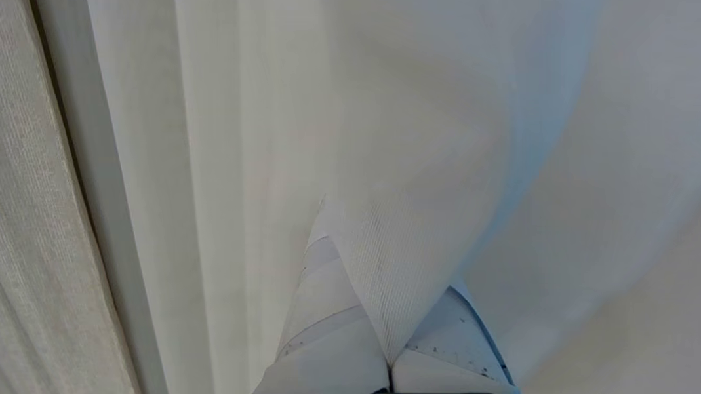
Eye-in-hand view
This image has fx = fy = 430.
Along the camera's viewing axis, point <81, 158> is 222 mm out.
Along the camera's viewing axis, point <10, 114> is 214 mm out.
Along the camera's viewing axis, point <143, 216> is 241 mm out.
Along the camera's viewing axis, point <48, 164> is 227 mm out.
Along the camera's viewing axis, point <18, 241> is 262 mm out.
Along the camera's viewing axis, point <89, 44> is 186 mm out.
